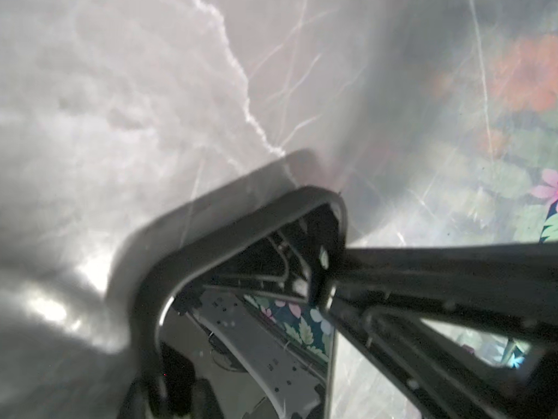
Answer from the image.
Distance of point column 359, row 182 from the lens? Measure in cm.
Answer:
About 15.8 centimeters from the camera.
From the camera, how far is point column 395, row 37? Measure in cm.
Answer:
The camera is 14.8 centimeters from point column 395, row 37.
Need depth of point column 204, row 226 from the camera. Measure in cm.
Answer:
About 9.6 centimeters.
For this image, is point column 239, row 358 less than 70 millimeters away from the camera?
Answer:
No
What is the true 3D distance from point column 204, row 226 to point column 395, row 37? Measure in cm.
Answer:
approx 10.1 centimeters
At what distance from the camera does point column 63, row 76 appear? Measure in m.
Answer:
0.058 meters.
